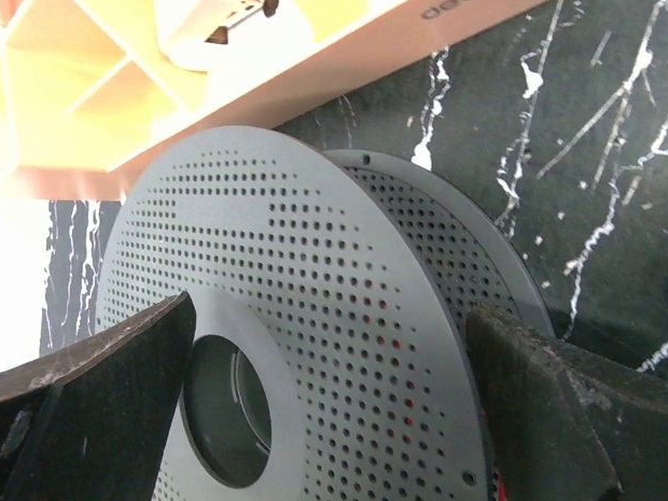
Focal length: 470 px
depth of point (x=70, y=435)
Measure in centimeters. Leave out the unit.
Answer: 8.1
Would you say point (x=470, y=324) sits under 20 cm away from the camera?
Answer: Yep.
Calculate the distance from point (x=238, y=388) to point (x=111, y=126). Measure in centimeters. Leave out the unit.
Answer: 17.4
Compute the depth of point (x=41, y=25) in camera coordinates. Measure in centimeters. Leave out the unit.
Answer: 21.4
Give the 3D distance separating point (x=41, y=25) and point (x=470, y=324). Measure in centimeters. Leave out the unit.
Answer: 22.9
